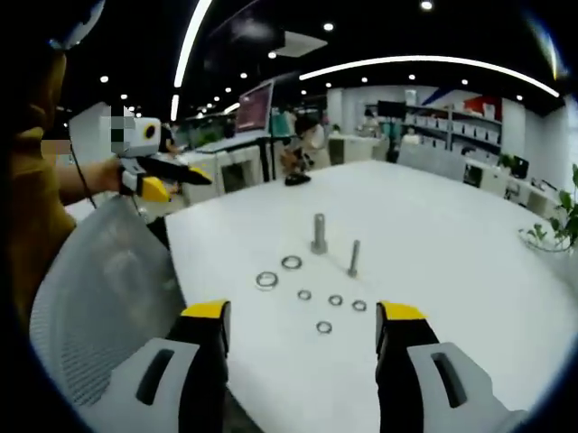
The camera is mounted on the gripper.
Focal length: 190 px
how far away is pixel [187, 277] from the camera in this shot
A. 579 mm B. 278 mm C. 1205 mm
Answer: B
Does the small washers at [324, 327] sit beyond the 300 mm mark from the camera?
A. No B. Yes
Answer: A
Pixel [442, 244] is it farther from camera than pixel [191, 354]?
A. No B. Yes
Answer: B
